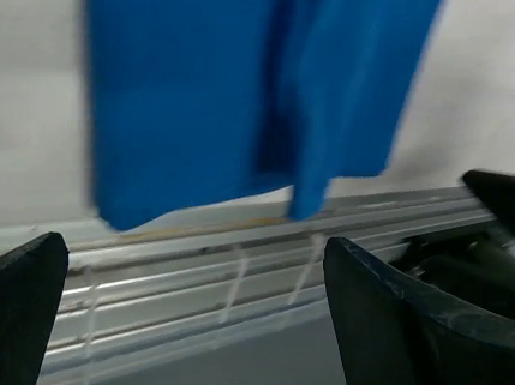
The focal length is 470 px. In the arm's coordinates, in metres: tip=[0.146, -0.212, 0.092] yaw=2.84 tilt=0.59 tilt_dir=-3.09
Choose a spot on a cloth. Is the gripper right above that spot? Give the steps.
Cloth: at (259, 25)
Spot straight below the gripper: (113, 147)
Offset right in the picture ≈ 0.069 m
Offset up in the picture ≈ 0.036 m
Picture right, in the arm's axes = (cos(yaw), sin(yaw)) = (cos(2.84), sin(2.84)) = (-0.955, 0.297)
Picture up, in the arm's axes = (-sin(yaw), cos(yaw)) = (-0.297, -0.955)
Move = offset right × picture right + offset up × picture up = 0.069 × (-0.955, 0.297) + 0.036 × (-0.297, -0.955) = (-0.077, -0.014) m
New position = tip + move = (0.146, -0.212) + (-0.077, -0.014) = (0.069, -0.226) m
Distance to move = √((-0.077)² + (-0.014)²) = 0.078 m
Lined up (within 0.02 m)? 0.078 ≥ 0.02, so no
